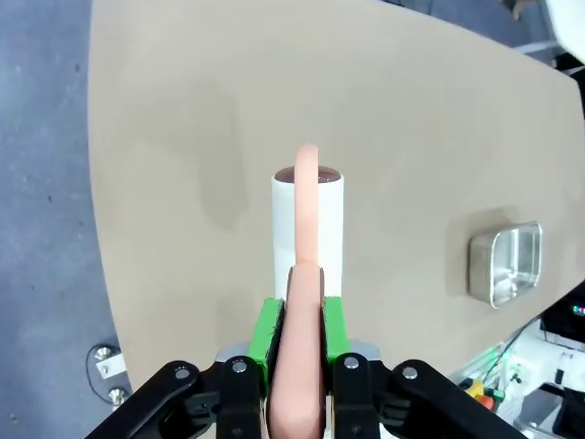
From where this photo was taken, how far away is the surface at (348, 389)? Use centimetres. Round it.
Answer:
10 cm
In this picture, how far from the camera is the surface at (517, 250)? Use centimetres. Round it.
Answer:
62 cm
How far away from the viewer does the surface at (177, 203) sit? Use centimetres. Round it.
Answer:
36 cm
Note to self: check how much farther the surface at (477, 301) is from the camera than the surface at (226, 75). Use centimetres. Round it.
Answer:
21 cm
What's the distance from my viewpoint to the surface at (524, 8)? Use centimetres. Round it.
Answer:
208 cm
